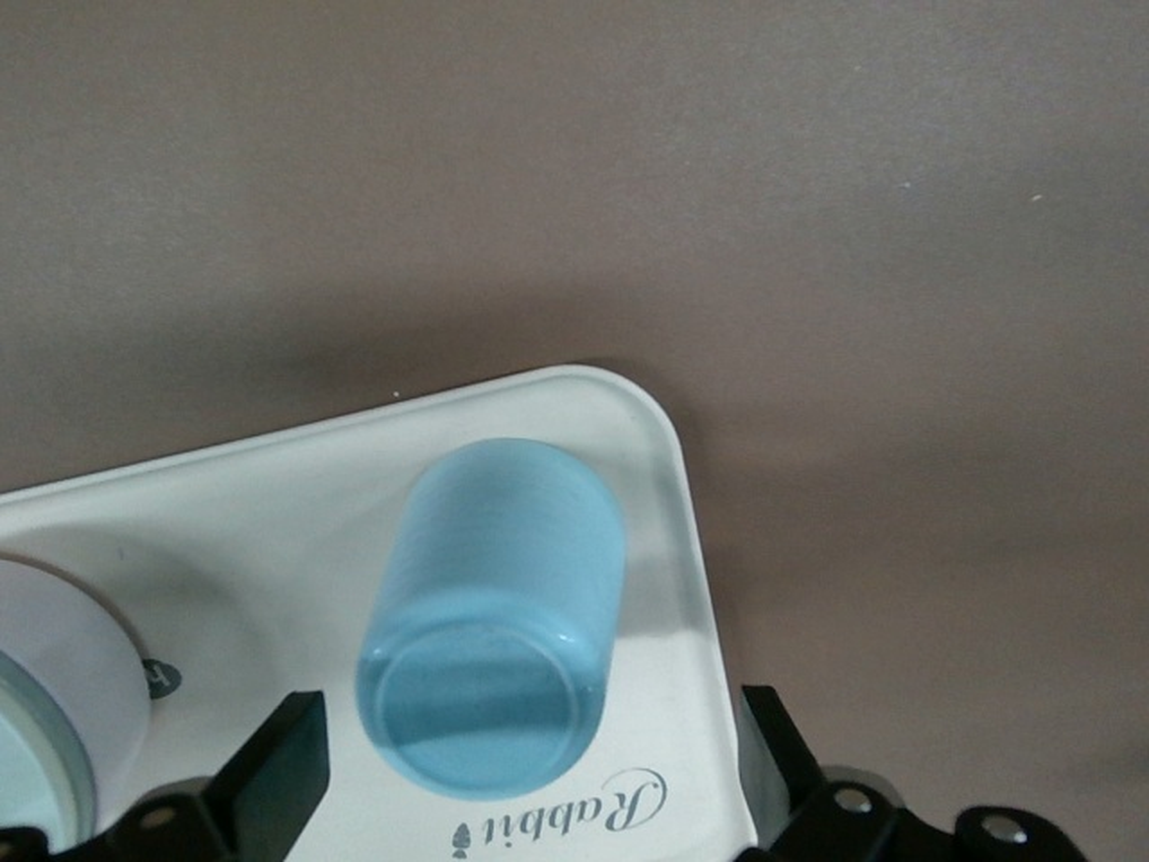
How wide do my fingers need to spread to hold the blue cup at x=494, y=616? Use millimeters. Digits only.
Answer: 55
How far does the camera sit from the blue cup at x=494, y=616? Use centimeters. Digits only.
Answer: 14.3
